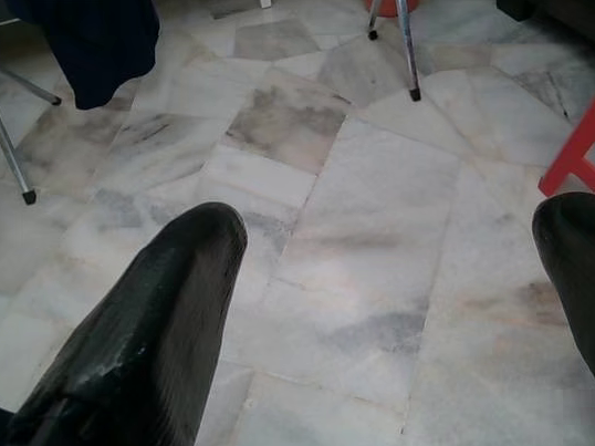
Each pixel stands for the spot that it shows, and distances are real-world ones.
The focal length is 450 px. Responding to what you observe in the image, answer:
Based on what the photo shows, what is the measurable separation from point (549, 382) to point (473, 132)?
24.54 inches

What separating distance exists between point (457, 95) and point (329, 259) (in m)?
0.631

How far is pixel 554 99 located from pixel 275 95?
0.768 metres

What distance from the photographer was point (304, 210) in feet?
3.358

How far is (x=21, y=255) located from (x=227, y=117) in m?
0.623

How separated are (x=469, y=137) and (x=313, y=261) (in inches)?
20.63

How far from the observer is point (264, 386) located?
80.0 cm

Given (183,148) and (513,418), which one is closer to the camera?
(513,418)

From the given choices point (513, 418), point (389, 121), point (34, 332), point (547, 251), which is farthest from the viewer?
point (389, 121)

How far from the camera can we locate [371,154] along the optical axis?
1.109 m

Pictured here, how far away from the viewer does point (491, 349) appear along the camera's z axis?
802 millimetres

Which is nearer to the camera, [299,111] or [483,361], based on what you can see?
[483,361]

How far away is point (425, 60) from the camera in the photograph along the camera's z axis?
132.5 cm

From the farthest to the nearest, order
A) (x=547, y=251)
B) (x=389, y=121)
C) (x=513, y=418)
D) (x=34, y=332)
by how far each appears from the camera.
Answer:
1. (x=389, y=121)
2. (x=34, y=332)
3. (x=513, y=418)
4. (x=547, y=251)

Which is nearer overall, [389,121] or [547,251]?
[547,251]

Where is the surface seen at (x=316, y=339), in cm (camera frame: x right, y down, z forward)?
(3.7, 21.8, 83.3)

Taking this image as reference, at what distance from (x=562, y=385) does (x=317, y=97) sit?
3.036 feet

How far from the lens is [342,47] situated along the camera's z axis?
4.684ft

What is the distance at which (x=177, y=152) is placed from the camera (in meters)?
1.218

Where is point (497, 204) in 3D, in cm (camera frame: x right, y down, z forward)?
(44.6, -4.2, 97.1)

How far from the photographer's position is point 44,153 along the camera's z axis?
1.295 metres

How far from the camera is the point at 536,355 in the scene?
0.784 metres

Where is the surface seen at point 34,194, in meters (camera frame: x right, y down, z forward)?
(-0.679, -0.075, 1.174)
